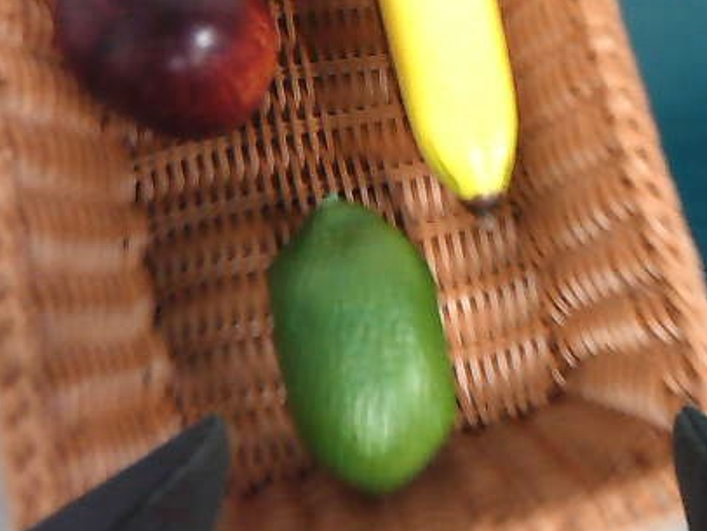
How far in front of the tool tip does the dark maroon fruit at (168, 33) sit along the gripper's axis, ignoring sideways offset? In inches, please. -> about 4.8 inches
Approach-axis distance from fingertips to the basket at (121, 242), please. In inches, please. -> about 5.2 inches
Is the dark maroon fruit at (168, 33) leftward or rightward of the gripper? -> left
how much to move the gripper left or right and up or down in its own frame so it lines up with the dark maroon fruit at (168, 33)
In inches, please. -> left: 3.1 inches, up: 1.9 inches
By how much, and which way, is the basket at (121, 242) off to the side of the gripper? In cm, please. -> left: 10.7 centimetres
